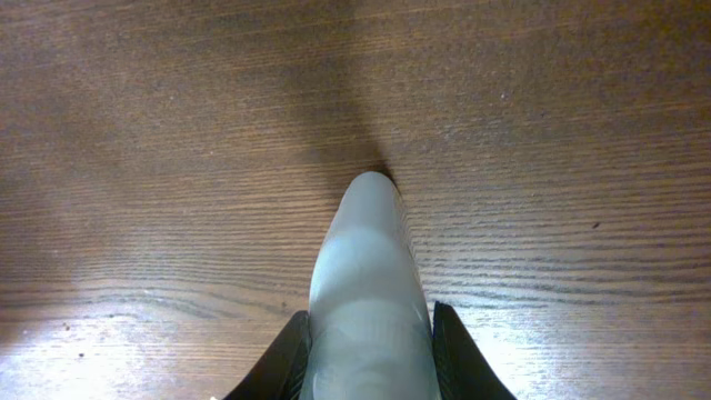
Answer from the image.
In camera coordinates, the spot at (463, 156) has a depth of 17.2 centimeters.
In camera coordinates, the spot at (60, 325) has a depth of 22.8 centimeters.
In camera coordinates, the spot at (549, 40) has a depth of 15.6 centimeters.
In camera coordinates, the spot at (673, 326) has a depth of 18.0 centimeters.
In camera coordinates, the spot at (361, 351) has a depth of 8.1 centimeters.
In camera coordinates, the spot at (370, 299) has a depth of 9.1 centimeters.
